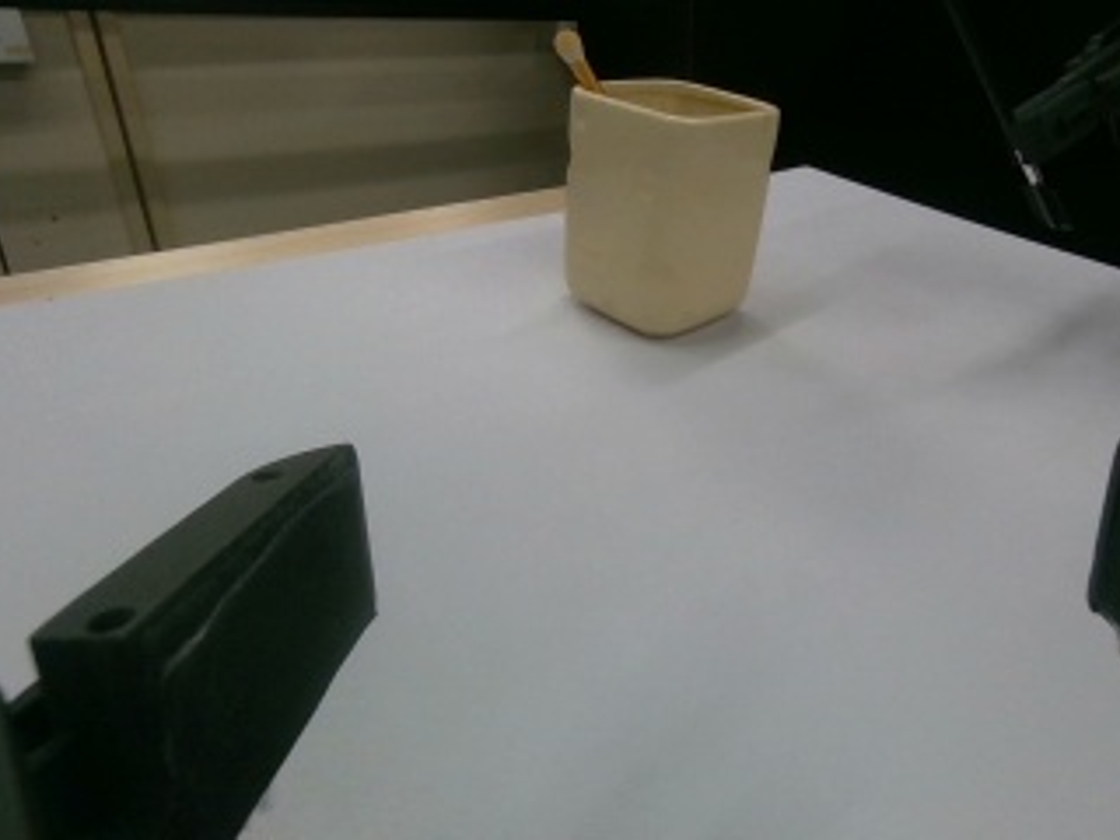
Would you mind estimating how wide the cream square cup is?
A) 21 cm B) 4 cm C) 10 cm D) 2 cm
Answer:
C)
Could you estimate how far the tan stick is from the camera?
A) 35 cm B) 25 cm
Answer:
A)
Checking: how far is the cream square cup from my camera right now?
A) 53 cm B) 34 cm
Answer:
B)
